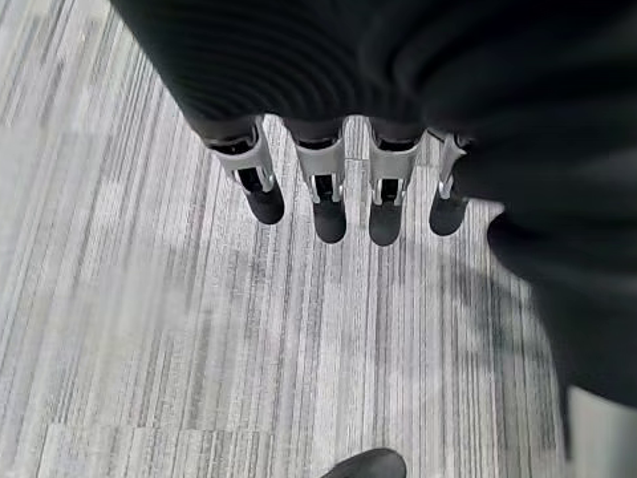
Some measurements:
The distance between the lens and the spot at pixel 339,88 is 0.081m.
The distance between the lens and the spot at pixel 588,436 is 0.073m.
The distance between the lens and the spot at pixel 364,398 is 0.543m.
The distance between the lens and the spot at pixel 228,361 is 0.573m.
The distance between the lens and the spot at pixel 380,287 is 0.600m.
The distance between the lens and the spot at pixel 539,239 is 0.061m.
